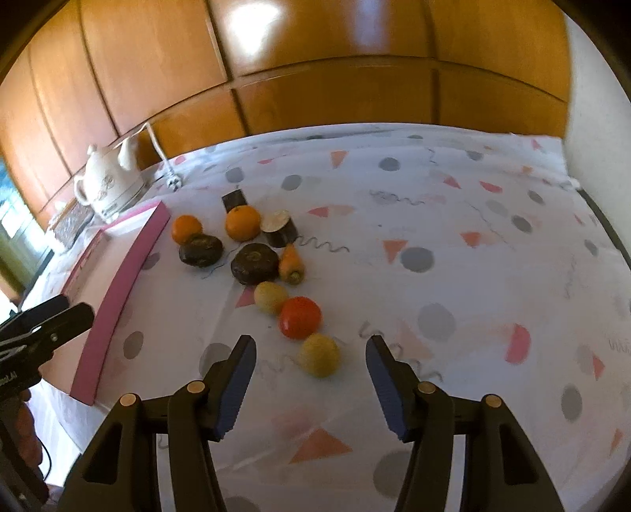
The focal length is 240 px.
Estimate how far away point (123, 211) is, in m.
0.421
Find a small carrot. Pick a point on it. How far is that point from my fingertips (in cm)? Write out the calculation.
Where the fingertips would meet: pixel (312, 341), depth ≈ 12.9 cm
Small carrot: pixel (290, 262), depth ≈ 19.6 cm
Ahead = object depth − fingertip depth = 19.6 − 12.9 = 6.7 cm
Right of the fingertips ≈ -1.7 cm
Down from the fingertips ≈ -4.6 cm
Distance = √(ahead² + right² + down²) = √(6.7² + (-1.7)² + (-4.6)²) = 8.3 cm
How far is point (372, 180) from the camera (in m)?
0.290
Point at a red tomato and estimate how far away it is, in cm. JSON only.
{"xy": [299, 317], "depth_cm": 15.9}
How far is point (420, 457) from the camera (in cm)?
4.4
